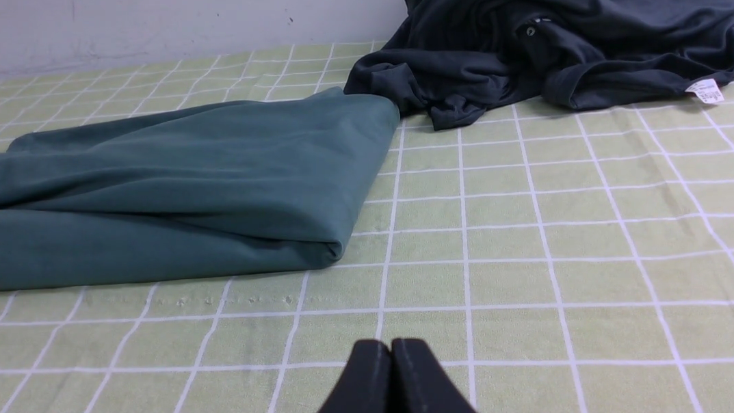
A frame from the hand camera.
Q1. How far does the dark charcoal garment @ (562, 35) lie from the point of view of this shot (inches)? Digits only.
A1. 19.8

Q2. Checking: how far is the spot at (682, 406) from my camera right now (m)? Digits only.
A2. 0.264

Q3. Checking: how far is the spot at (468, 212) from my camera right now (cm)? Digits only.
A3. 41.3

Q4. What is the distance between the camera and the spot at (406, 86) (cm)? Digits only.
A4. 52.5

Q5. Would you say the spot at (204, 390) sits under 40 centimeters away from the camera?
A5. yes

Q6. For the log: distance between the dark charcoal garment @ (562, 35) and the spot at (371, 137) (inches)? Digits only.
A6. 7.0

